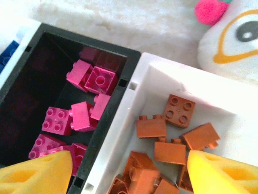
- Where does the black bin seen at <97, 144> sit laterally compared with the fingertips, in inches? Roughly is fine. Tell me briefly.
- Approximately 1 inch left.
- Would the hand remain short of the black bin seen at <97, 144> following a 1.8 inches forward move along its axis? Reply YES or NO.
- NO
